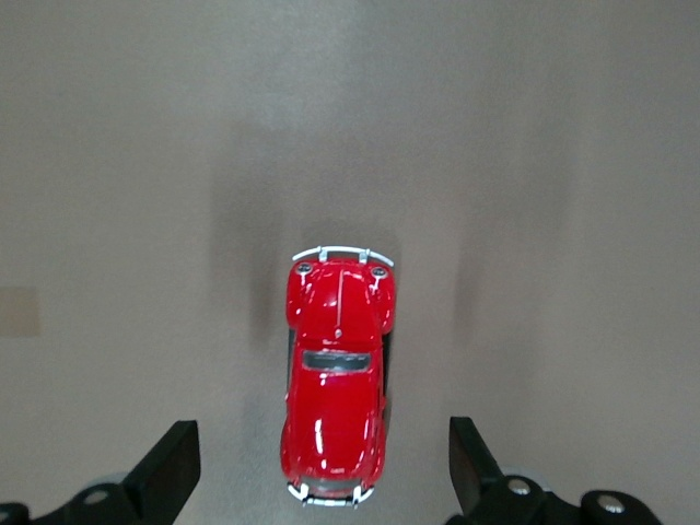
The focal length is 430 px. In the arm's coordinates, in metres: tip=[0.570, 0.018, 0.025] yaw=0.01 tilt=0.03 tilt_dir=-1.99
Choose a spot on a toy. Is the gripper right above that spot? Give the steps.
Toy: pixel (336, 389)
Spot straight below the gripper: (326, 427)
Error right in the image ≈ 0.005 m
Error up in the image ≈ 0.020 m
Image right, in the arm's axes = (cos(yaw), sin(yaw)) = (cos(0.01), sin(0.01)) = (1.000, 0.010)
Image up, in the arm's axes = (-sin(yaw), cos(yaw)) = (-0.010, 1.000)
Move = error right × image right + error up × image up = 0.005 × (1.000, 0.010) + 0.020 × (-0.010, 1.000) = (0.005, 0.020) m
New position = tip + move = (0.570, 0.018) + (0.005, 0.020) = (0.575, 0.038) m
Length of the move = √(0.005² + 0.020²) = 0.021 m
Lined up (within 0.02 m)? 0.021 ≥ 0.02, so no
